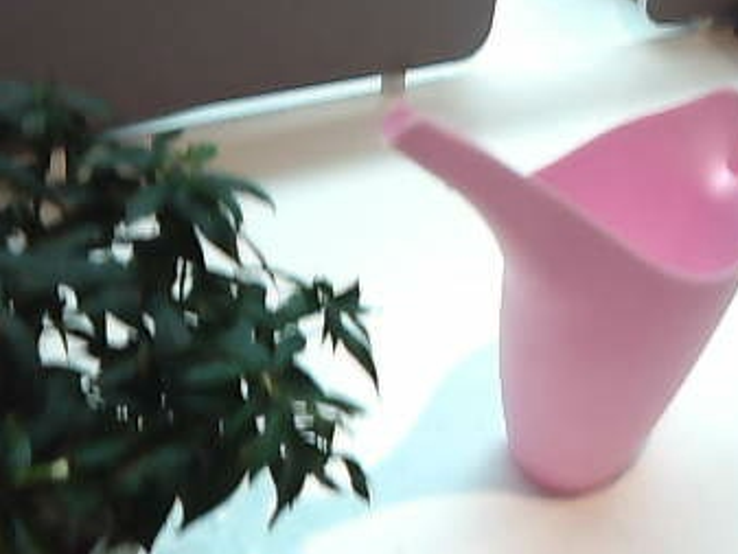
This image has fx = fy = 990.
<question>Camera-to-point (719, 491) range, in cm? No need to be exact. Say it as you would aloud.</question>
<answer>sixty-one centimetres</answer>
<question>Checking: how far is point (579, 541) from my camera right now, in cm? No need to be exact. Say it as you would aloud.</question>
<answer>fifty-seven centimetres</answer>
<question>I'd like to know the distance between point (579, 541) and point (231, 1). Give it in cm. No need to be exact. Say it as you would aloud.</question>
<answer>fifty-one centimetres</answer>
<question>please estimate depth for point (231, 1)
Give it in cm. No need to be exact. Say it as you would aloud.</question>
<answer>eighty-three centimetres</answer>
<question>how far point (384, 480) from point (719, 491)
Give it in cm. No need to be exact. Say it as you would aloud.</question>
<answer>twenty-one centimetres</answer>
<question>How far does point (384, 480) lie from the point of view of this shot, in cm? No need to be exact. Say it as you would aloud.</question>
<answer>sixty centimetres</answer>
